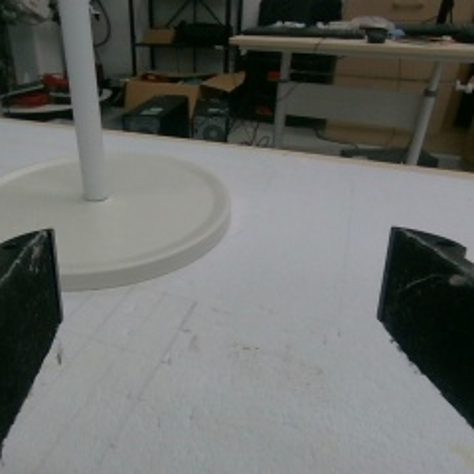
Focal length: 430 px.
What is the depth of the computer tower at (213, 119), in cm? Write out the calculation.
Actual span ≈ 14.3 cm
Edges: (194, 118), (227, 121)
Span in the image = √((227 - 194)² + (121 - 118)²) = 33 px
Distance = focal length · actual span / span in the image = 430 · 14.3 / 33 = 186.3 cm
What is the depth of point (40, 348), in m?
0.089
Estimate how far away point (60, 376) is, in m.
0.196
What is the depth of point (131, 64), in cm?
347.7
